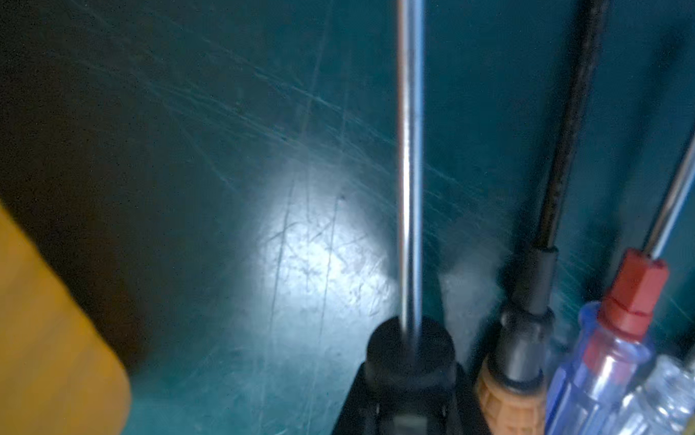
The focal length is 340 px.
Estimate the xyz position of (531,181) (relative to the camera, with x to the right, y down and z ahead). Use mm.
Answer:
(54, -10, 93)

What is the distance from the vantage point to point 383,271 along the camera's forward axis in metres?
0.114

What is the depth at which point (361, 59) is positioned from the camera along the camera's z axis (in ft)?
0.298

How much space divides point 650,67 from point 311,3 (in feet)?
0.291

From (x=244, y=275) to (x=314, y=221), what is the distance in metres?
0.032

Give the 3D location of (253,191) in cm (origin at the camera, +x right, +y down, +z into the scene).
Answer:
(-2.8, -0.8, 11.0)

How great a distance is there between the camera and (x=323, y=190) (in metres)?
0.106

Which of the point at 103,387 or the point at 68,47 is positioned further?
the point at 103,387

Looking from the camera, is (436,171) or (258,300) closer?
(436,171)

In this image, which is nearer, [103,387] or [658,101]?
[658,101]

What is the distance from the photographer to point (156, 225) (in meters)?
0.121

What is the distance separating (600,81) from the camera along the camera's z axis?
0.263 feet

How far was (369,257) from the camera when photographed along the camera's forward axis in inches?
4.45

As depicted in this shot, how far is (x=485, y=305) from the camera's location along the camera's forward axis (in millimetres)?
112

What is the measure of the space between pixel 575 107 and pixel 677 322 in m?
0.083

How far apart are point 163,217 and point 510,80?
11.2 centimetres

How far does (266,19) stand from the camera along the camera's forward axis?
3.61 inches

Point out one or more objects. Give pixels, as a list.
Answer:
- black-handled screwdriver [409,114]
